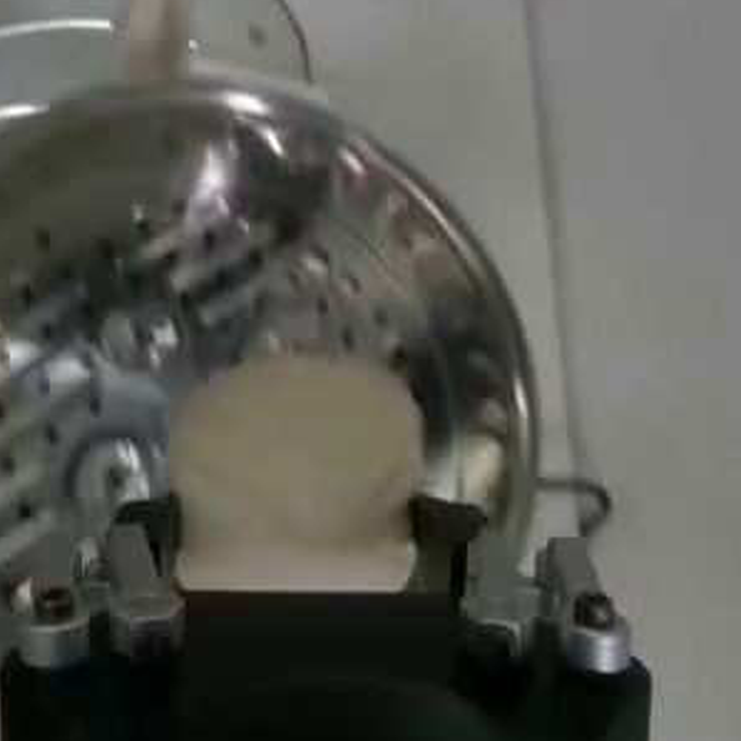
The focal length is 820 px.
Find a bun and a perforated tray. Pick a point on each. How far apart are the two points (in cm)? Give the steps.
Bun: at (287, 466), depth ≈ 23.0 cm
Perforated tray: at (38, 399), depth ≈ 37.1 cm
Offset across the image ≈ 10.8 cm
Depth offset = 37.1 - 23.0 = 14.1 cm
Distance = √(offset across the image² + depth offset²) = √(10.8² + 14.1²) = 17.8 cm
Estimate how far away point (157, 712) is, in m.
0.13
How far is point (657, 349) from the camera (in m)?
0.57
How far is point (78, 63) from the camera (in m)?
0.66
